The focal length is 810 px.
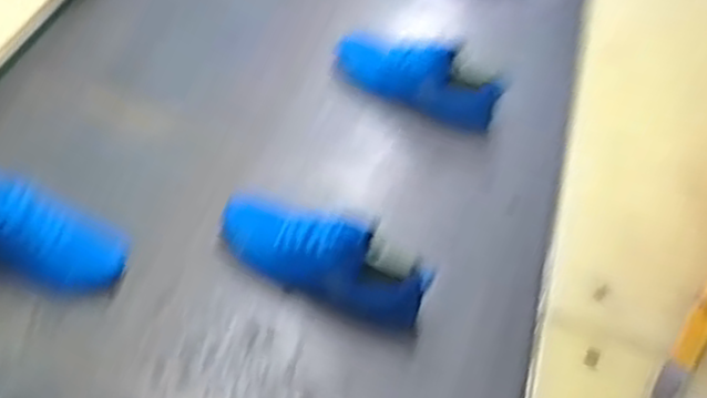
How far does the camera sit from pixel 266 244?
3.042 feet

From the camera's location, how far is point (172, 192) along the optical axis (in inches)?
42.25

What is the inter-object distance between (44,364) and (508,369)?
0.48 meters

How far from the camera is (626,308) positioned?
0.92 m

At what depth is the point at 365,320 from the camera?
2.966 feet

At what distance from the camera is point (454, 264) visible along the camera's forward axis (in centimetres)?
101.0

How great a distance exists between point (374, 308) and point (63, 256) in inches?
13.89

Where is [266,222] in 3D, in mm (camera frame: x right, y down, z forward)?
(-102, 26, 934)

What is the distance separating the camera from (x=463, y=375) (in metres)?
0.90

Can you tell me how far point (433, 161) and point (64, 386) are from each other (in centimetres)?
58.2

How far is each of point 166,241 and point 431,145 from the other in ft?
1.28

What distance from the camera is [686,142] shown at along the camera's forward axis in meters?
1.06

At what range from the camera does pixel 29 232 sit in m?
0.89

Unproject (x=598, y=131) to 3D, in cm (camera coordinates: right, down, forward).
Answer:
(28.6, -8.6, 104.4)

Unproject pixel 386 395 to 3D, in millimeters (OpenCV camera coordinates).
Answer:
(26, 192, 860)

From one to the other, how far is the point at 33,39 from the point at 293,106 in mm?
420

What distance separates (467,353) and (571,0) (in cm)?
100.1

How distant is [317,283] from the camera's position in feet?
2.94
